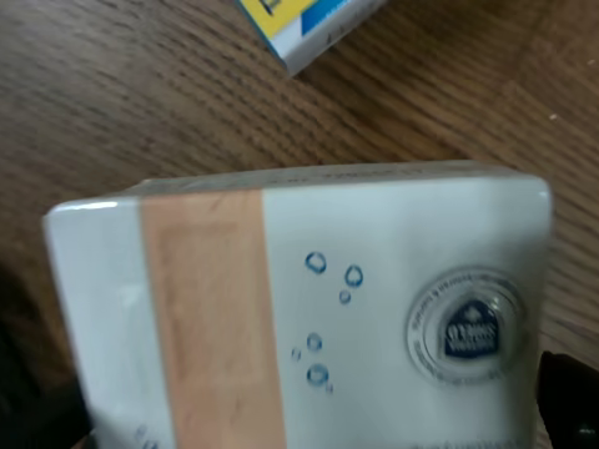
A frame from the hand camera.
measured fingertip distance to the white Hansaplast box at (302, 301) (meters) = 0.037
